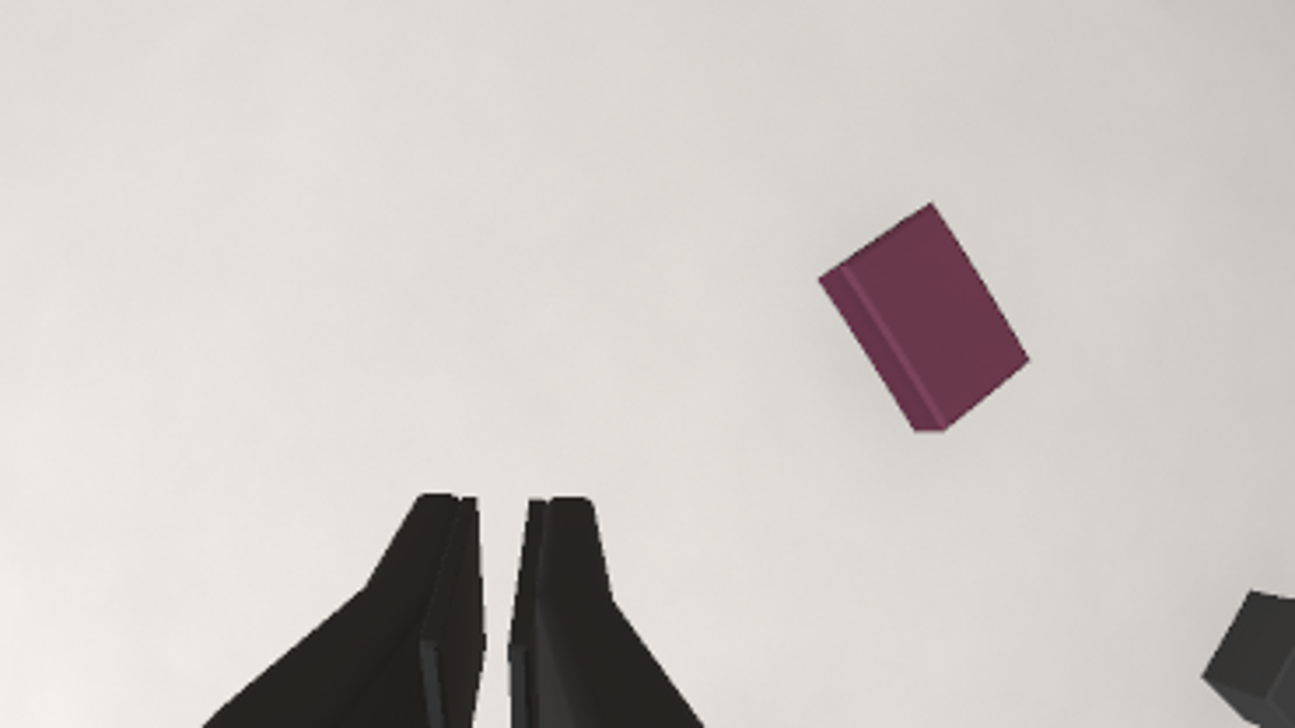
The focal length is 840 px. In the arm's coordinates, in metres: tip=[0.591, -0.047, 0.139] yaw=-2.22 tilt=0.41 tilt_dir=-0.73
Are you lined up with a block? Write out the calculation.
Block: at (925, 320)
Where the gripper would land: (531, 507)
Offset right in the picture ≈ 0.087 m
Offset up in the picture ≈ 0.043 m
Picture right, in the arm's axes = (cos(yaw), sin(yaw)) = (cos(-2.22), sin(-2.22)) = (-0.605, -0.797)
Picture up, in the arm's axes = (-sin(yaw), cos(yaw)) = (0.797, -0.605)
Move = offset right · picture right + offset up · picture up = 0.087 · (-0.605, -0.797) + 0.043 · (0.797, -0.605) = (-0.018, -0.095) m
New position = tip + move = (0.591, -0.047) + (-0.018, -0.095) = (0.573, -0.142) m
Length of the move = √((-0.018)² + (-0.095)²) = 0.097 m
Lined up (within 0.02 m)? 0.097 ≥ 0.02, so no
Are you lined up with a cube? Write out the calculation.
Cube: at (1279, 663)
Where the gripper would land: (531, 507)
Offset right in the picture ≈ 0.201 m
Offset up in the picture ≈ -0.048 m
Picture right, in the arm's axes = (cos(yaw), sin(yaw)) = (cos(-2.22), sin(-2.22)) = (-0.605, -0.797)
Picture up, in the arm's axes = (-sin(yaw), cos(yaw)) = (0.797, -0.605)
Move = offset right · picture right + offset up · picture up = 0.201 · (-0.605, -0.797) + (-0.048) · (0.797, -0.605) = (-0.160, -0.131) m
New position = tip + move = (0.591, -0.047) + (-0.160, -0.131) = (0.431, -0.178) m
Length of the move = √((-0.160)² + (-0.131)²) = 0.207 m
Lined up (within 0.02 m)? 0.207 ≥ 0.02, so no
